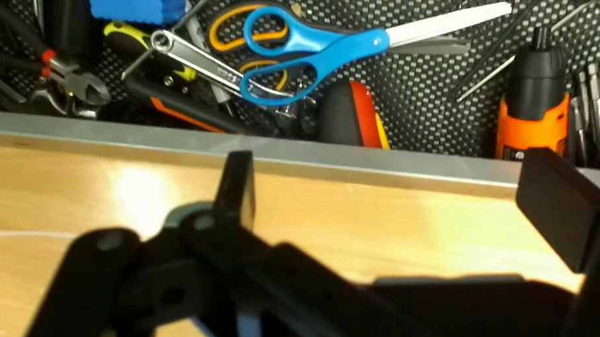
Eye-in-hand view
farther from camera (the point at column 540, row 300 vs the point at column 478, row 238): the point at column 478, row 238
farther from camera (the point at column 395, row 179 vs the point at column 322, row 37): the point at column 322, row 37
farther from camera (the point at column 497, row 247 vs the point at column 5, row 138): the point at column 5, row 138
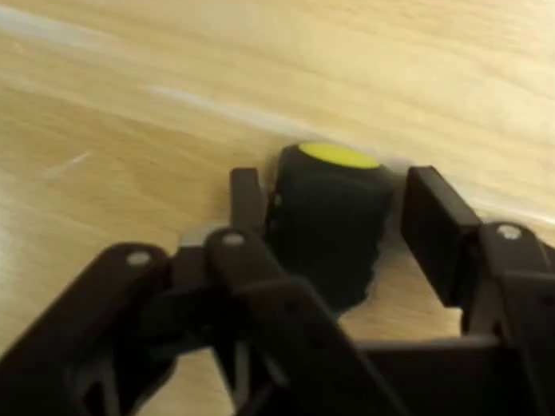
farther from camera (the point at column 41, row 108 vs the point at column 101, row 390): the point at column 41, row 108
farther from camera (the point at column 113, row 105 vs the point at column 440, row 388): the point at column 113, row 105
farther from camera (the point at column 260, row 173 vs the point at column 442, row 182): the point at column 260, row 173
